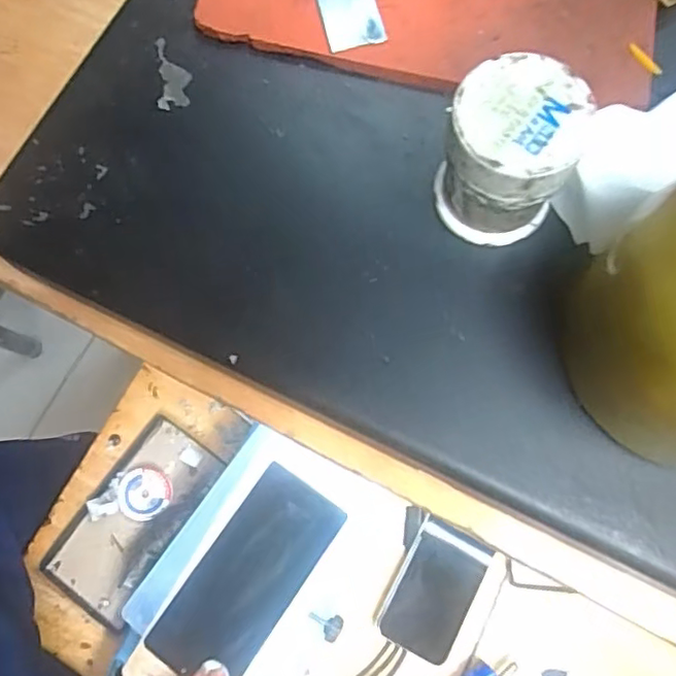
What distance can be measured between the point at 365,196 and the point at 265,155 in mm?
35

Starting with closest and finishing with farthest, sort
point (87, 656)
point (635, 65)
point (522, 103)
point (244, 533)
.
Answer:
point (522, 103) → point (635, 65) → point (244, 533) → point (87, 656)

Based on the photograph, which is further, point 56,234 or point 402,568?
point 402,568

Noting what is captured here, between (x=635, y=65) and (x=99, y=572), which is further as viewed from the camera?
(x=99, y=572)

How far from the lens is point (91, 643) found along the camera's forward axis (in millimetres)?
548

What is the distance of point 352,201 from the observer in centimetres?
19.6

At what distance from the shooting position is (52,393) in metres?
1.48

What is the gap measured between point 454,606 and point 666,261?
0.47 metres

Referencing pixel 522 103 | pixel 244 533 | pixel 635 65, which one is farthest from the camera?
pixel 244 533

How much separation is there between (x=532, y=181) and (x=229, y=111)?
10.6 centimetres

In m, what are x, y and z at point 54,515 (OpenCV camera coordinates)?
(-0.269, 0.168, 0.578)

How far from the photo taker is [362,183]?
19.6cm

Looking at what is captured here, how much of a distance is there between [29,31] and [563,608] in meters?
0.56

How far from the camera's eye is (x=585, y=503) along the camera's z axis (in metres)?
0.17

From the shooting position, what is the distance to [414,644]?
53.1cm

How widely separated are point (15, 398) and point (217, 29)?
58.62 inches

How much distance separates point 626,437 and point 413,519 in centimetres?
41.6

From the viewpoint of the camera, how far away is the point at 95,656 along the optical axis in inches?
21.53

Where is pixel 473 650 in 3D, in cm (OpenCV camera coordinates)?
(11.7, 27.0, 52.8)

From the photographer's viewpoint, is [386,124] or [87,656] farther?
[87,656]

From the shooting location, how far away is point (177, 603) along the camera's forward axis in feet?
1.42

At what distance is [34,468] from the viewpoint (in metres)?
0.63

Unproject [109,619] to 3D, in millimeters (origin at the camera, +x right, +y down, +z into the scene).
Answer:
(-207, 255, 554)
